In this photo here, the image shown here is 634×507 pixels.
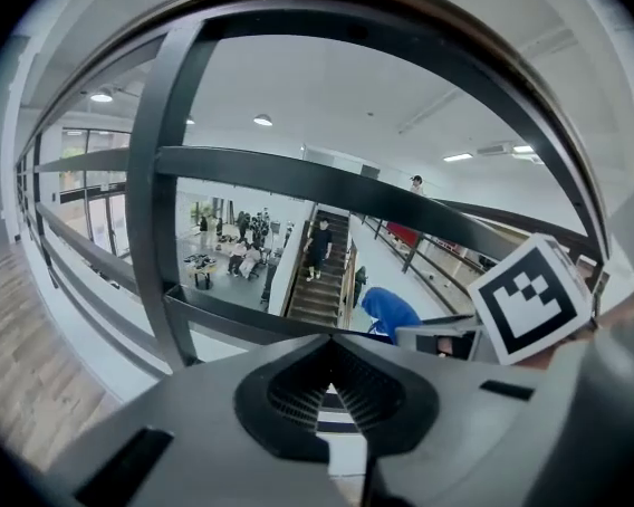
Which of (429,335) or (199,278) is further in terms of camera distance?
(199,278)

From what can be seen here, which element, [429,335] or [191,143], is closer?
[429,335]

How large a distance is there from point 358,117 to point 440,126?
2.60 meters

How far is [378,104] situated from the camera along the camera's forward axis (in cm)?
351.3

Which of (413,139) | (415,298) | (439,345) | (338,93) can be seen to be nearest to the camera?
(439,345)

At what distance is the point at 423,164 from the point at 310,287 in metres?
5.81

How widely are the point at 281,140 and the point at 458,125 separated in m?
5.46

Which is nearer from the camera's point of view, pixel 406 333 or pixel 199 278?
pixel 406 333

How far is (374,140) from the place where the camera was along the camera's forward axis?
485.7cm

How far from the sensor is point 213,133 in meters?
5.17

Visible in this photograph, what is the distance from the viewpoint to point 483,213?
85.9 cm

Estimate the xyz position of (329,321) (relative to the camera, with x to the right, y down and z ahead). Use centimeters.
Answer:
(29.5, 162.8, 388.1)

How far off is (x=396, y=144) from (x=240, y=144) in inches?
224.90

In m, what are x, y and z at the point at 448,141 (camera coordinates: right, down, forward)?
(3.974, -3.465, 3.690)

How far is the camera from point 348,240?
17.331 ft

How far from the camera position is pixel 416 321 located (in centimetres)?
19.8

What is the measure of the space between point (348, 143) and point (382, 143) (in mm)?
1165

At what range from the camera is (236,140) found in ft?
17.59

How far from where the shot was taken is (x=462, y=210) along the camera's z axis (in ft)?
3.53

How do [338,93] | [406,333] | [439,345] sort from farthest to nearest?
1. [338,93]
2. [406,333]
3. [439,345]

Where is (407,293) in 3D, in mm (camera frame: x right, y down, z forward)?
(914, 407, 1540)

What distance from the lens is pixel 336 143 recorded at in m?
5.08

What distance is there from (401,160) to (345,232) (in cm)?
335.3
